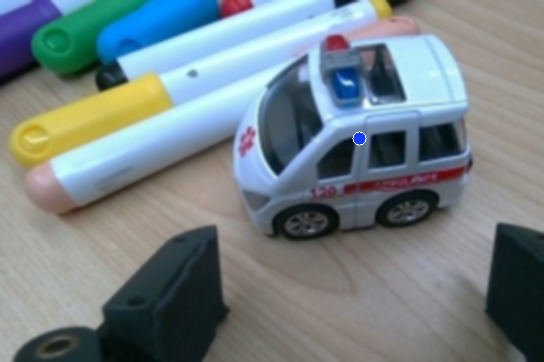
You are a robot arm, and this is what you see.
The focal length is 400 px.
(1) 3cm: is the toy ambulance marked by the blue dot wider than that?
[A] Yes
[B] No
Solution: A
